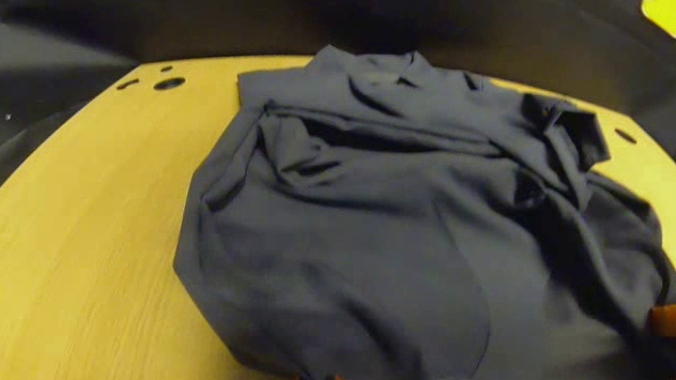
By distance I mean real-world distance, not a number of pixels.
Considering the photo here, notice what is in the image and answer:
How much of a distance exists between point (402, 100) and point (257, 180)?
0.212 m

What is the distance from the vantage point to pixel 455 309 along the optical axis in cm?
19.4

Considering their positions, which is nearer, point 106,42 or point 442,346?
point 442,346

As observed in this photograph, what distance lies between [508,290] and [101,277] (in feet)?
0.966

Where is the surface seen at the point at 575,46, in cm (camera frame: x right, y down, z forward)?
(41.6, -30.2, 44.3)

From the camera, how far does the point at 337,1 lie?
1.545 feet

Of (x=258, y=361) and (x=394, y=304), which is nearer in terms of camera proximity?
(x=258, y=361)

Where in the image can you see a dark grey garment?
(426,246)

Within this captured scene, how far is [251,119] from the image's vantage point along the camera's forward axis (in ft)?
0.997

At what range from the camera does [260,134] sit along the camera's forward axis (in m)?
0.302

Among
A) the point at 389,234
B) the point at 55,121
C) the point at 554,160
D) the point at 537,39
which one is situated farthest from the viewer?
the point at 55,121

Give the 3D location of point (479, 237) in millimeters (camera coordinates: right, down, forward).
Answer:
(106, 37, 237)

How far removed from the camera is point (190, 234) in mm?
229

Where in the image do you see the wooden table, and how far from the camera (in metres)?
[62, 289], 0.187 metres

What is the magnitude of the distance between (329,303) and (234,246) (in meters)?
0.084

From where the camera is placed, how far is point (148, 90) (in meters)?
0.470

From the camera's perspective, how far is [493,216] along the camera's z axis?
244mm

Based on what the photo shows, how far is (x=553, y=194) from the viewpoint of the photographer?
0.777 feet

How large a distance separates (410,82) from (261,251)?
375mm
